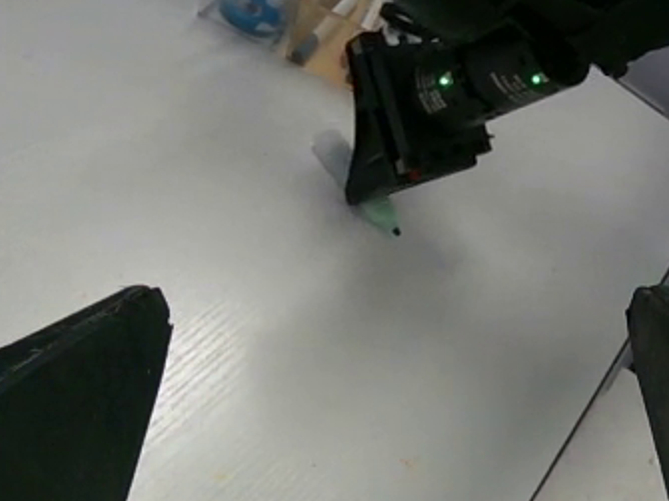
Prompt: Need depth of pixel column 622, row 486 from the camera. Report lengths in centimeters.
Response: The camera is 48.1 cm from pixel column 622, row 486.

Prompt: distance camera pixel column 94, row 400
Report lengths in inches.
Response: The depth is 4.9 in.

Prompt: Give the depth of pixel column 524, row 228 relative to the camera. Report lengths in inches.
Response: I'd estimate 23.8 in.

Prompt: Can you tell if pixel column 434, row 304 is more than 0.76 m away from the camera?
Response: no

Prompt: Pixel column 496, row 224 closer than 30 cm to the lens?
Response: no

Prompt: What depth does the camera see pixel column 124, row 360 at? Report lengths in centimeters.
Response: Maybe 13.6 cm.

